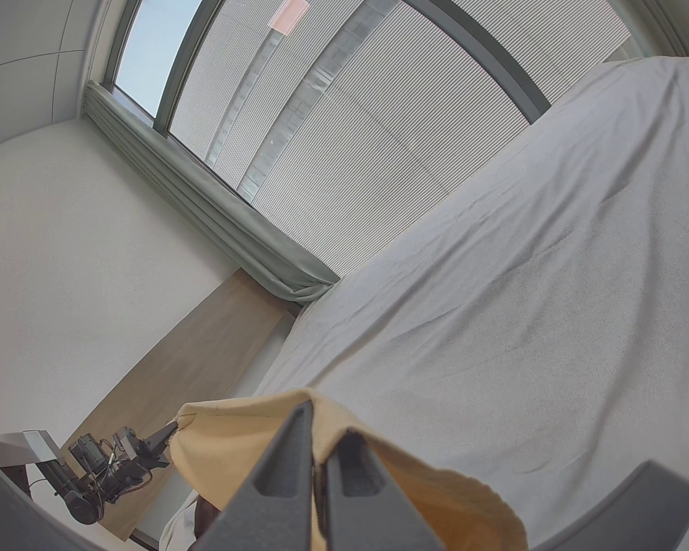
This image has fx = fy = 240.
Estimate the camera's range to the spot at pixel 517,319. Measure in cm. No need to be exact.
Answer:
30 centimeters.
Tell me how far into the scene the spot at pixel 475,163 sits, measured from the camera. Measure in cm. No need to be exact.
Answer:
98 centimeters.
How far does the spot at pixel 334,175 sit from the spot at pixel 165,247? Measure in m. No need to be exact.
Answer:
1.05 meters.
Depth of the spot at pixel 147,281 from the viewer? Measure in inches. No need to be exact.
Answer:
39 inches.
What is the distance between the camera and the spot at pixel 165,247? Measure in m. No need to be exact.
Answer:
1.16 meters.
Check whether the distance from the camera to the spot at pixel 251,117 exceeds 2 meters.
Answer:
No.
